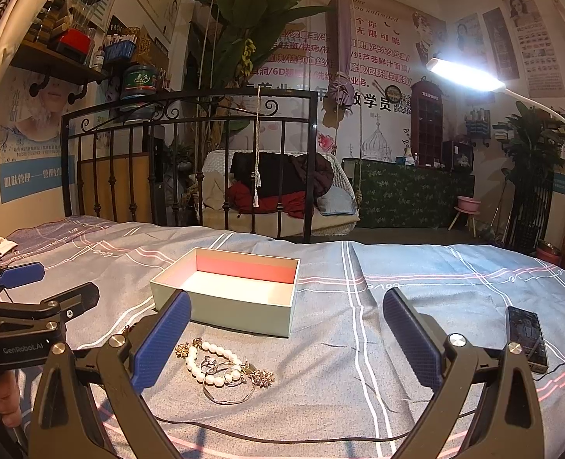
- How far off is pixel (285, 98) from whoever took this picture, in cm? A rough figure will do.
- It's 246 cm away.
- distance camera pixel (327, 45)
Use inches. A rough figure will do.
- Its depth is about 89 in.
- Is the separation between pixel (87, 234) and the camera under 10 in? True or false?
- false
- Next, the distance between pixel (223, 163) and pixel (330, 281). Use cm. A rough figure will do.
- 167 cm
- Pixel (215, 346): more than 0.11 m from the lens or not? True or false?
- true
